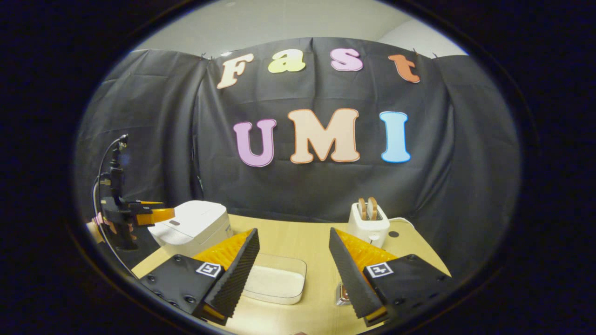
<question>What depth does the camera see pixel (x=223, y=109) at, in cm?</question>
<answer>Looks like 81.6 centimeters.</answer>
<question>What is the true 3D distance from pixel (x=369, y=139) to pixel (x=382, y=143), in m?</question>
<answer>approx 0.079 meters</answer>
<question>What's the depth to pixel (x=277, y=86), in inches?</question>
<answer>It's 28.7 inches away.</answer>
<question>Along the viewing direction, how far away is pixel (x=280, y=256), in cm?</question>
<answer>Roughly 47.3 centimeters from the viewpoint.</answer>
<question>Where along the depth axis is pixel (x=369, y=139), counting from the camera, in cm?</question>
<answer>That's 69.1 centimeters.</answer>
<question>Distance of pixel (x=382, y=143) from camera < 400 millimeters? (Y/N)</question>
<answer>N.</answer>
